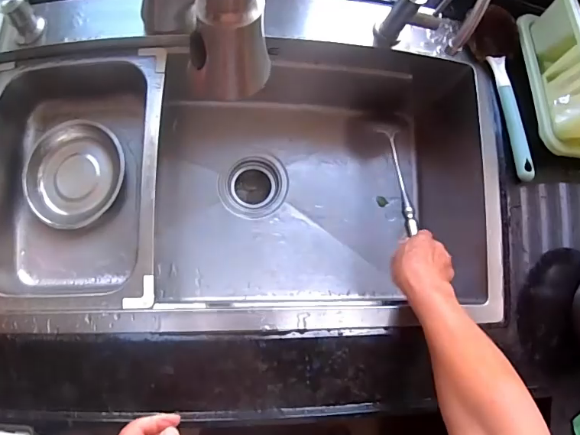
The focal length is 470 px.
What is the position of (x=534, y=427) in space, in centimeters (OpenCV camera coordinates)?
(20.2, 16.8, 32.1)

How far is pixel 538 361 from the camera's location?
1.857 feet

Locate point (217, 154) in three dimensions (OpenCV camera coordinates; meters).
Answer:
(-0.123, -0.109, 0.792)

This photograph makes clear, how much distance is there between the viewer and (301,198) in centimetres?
80.3

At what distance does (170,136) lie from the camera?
774 millimetres

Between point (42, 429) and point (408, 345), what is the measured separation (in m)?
0.48

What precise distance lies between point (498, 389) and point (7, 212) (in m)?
0.68

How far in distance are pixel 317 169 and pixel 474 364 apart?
0.49m

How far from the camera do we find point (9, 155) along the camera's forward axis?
0.62 metres

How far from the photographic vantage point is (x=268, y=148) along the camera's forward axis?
0.81 metres

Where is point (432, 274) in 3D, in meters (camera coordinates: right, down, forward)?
(0.172, 0.067, 0.547)

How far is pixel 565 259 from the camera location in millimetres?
627

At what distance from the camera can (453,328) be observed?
458 mm

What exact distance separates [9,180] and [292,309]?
0.47 metres

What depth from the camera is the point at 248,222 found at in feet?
2.57

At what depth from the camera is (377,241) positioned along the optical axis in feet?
2.66
